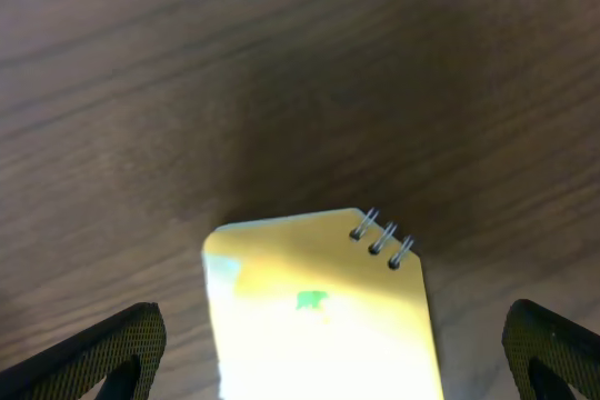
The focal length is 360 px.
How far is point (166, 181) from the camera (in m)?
0.155
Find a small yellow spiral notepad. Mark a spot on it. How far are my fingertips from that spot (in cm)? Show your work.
Where the fingertips would meet: at (330, 331), depth ≈ 9.5 cm
Small yellow spiral notepad: at (320, 321), depth ≈ 13.2 cm
Ahead = object depth - fingertip depth = 13.2 - 9.5 = 3.7 cm
Right of the fingertips ≈ -0.4 cm
Down from the fingertips ≈ 1.0 cm
Total distance = √(ahead² + right² + down²) = √(3.7² + (-0.4)² + 1.0²) = 3.9 cm
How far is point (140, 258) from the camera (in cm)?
15.6
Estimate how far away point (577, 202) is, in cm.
13.8
